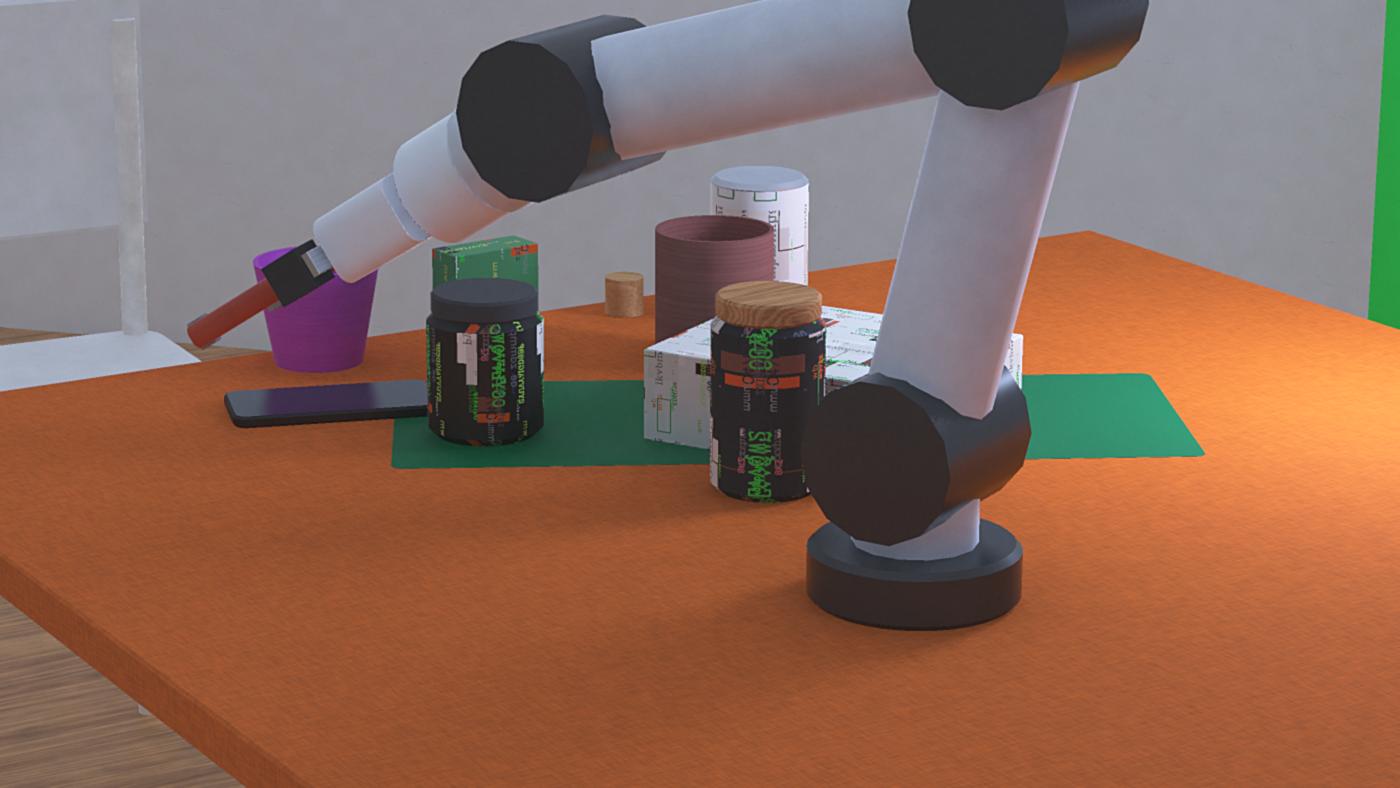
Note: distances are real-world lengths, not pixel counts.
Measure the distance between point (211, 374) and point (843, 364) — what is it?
0.49 m

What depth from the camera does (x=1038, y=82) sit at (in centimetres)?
186.9

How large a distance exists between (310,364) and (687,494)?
392 mm

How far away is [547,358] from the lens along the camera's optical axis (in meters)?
2.55

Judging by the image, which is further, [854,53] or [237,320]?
[237,320]

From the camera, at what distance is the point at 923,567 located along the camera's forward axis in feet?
6.53

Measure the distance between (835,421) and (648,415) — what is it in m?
0.38

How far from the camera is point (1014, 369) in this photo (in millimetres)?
2371

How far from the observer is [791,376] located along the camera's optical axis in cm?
219.4

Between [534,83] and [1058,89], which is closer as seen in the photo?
[1058,89]

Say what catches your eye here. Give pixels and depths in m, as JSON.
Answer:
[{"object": "jar", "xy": [485, 362], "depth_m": 2.313}]

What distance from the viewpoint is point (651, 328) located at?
103.64 inches

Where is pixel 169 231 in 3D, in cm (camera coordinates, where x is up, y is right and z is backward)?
(26.2, -85.6, -564.5)

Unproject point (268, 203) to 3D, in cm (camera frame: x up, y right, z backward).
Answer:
(30.4, -68.8, -558.0)

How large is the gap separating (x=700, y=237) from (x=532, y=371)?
10.68 inches

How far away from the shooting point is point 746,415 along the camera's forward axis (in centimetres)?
220.1

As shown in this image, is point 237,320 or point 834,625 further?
point 237,320

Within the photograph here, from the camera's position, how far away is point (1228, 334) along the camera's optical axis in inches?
103.26
